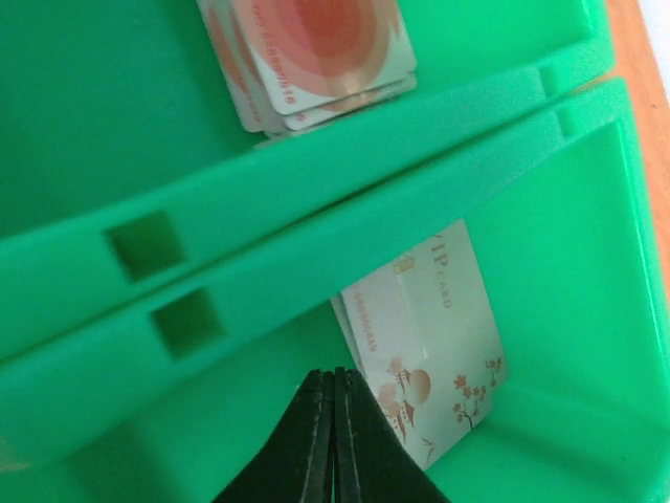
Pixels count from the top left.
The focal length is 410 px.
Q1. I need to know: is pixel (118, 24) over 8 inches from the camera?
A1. no

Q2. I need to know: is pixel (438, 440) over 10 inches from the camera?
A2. no

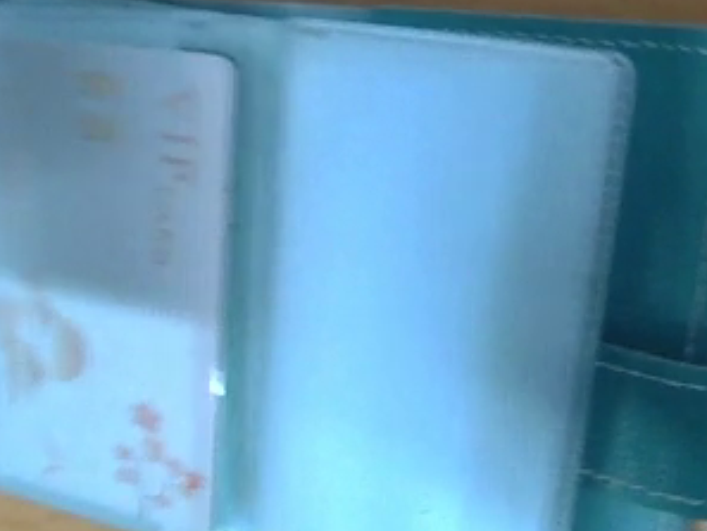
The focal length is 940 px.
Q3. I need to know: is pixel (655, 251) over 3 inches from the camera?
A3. yes

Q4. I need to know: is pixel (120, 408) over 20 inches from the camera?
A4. no

